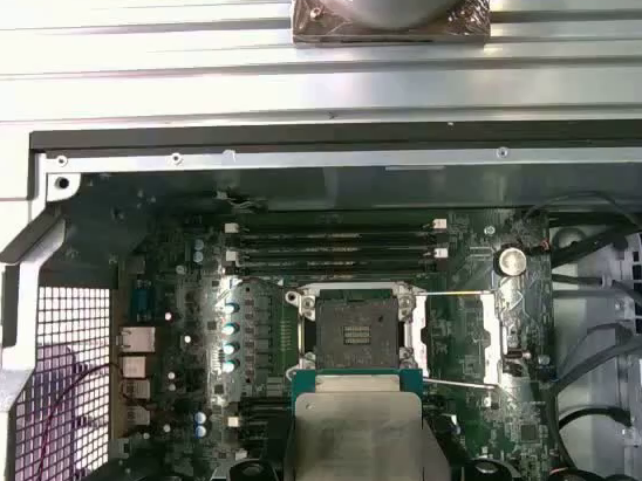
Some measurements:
What distance is the cpu near x=357, y=449 from the camera at? I need it in inches. Roughly is fine. Number only.
6
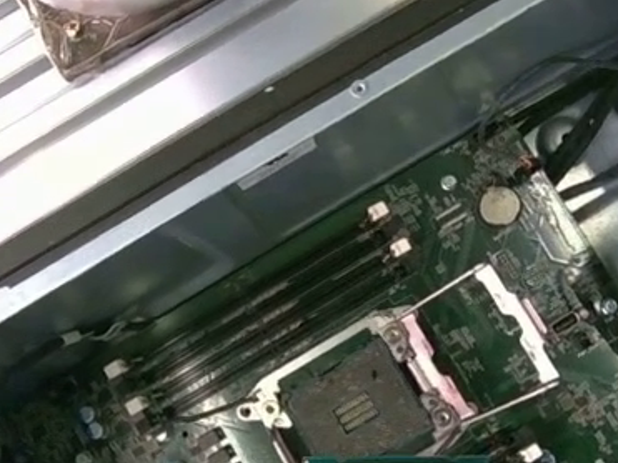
What distance is the socket near x=355, y=398 from the camera at? I need it in inches. Roughly is fine. Number only.
12
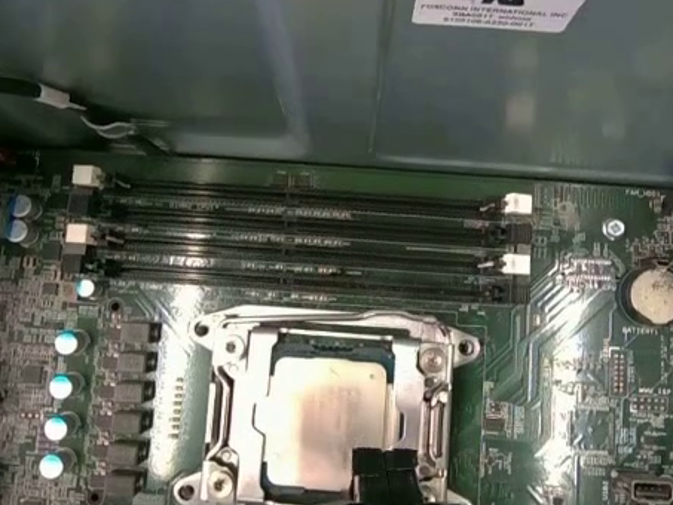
What distance is the cpu cover near x=434, y=389 from the camera at? I need it in inches. Roughly is fine. Number only.
8
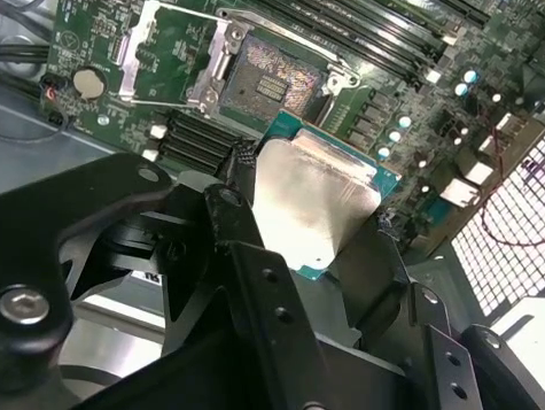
What distance is the surface at x=213, y=44 from the camera at? I need it in inches. Roughly is fine. Number only.
11
